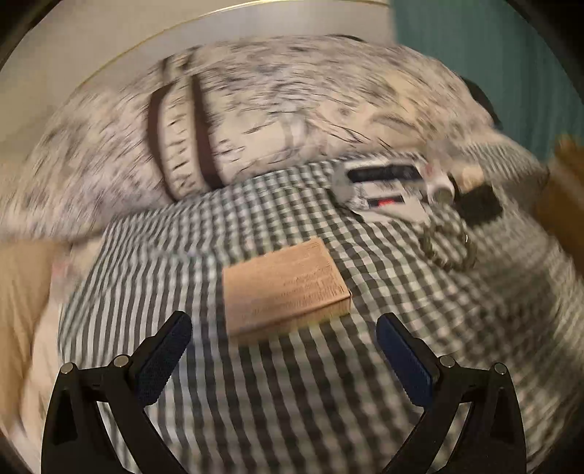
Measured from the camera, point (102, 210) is 338 mm away.
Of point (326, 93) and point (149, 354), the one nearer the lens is point (149, 354).
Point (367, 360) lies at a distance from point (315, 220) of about 180 mm.
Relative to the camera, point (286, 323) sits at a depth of 175 mm.
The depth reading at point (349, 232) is 256 mm.
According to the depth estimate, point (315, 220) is 281 mm from the camera.
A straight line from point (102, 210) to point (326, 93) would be 486 mm long.
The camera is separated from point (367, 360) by 156 mm.
